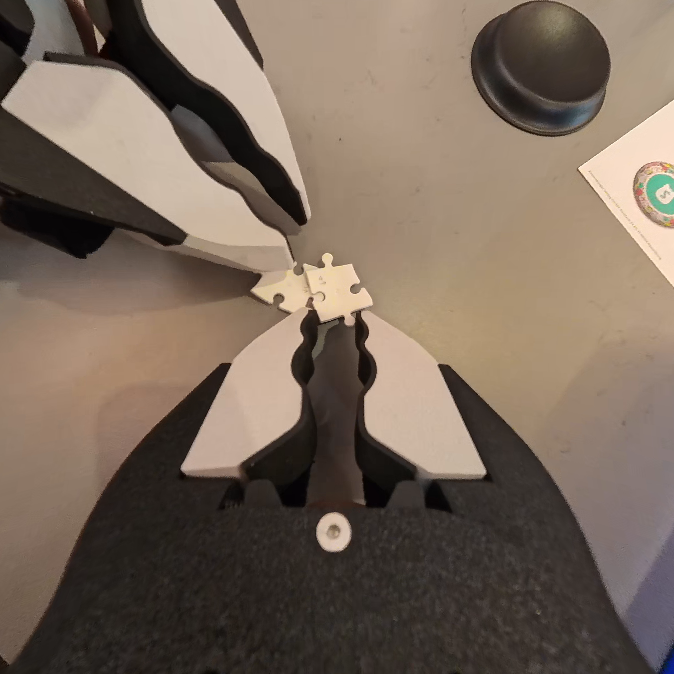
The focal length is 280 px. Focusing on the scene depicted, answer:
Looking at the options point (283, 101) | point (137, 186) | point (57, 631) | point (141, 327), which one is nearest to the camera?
point (57, 631)

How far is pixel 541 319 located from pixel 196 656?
0.620 feet

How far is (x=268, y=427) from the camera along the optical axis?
0.236ft

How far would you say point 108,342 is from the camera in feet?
0.447

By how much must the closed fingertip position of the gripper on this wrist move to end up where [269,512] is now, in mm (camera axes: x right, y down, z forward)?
(-12, 42, -91)

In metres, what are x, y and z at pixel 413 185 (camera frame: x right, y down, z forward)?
(0.044, -0.088, 0.164)

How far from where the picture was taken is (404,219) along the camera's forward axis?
0.161 m

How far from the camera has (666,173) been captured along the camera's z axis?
182mm

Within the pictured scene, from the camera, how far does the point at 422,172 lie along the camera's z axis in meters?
0.166

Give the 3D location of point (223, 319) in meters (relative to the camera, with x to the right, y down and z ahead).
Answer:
(-0.057, -0.009, 0.143)

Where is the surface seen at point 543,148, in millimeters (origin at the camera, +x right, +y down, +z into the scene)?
(129, -117, 176)

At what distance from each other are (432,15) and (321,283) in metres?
0.194

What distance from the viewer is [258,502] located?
2.21 inches

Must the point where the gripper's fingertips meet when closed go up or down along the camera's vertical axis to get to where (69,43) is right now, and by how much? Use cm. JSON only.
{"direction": "up", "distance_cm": 7.1}

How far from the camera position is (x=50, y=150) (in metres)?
0.062

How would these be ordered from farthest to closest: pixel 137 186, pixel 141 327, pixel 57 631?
pixel 141 327
pixel 137 186
pixel 57 631

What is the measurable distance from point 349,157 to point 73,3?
11.7 cm

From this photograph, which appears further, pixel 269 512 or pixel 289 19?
pixel 289 19

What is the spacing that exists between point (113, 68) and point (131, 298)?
9.7 cm

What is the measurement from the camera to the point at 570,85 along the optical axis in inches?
6.65

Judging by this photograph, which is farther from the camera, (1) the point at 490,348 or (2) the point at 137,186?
(1) the point at 490,348

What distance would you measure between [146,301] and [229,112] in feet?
0.307

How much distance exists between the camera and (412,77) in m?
0.174

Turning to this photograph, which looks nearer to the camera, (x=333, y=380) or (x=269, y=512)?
(x=269, y=512)

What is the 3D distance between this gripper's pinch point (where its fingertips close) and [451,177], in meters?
0.111

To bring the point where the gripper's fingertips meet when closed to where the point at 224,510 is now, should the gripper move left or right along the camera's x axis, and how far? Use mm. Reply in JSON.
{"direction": "left", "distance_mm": 22}

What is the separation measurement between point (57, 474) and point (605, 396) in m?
0.277
